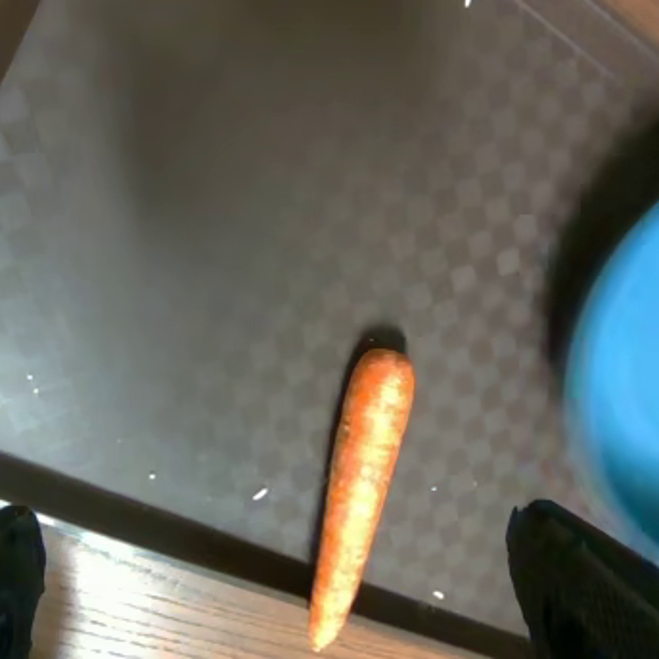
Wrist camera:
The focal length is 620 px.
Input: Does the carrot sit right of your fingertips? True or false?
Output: True
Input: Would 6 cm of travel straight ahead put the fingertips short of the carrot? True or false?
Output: True
